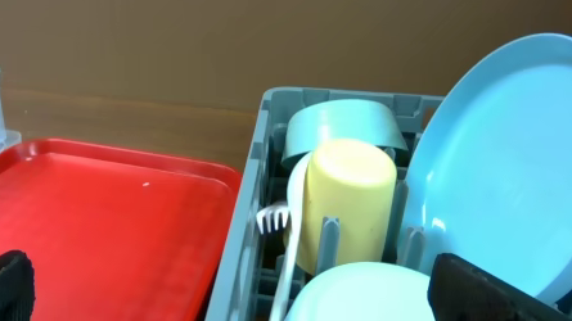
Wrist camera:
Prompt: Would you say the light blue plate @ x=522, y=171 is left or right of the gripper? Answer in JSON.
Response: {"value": "right"}

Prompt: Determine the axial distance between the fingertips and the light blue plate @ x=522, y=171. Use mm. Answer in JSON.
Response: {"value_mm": 153}

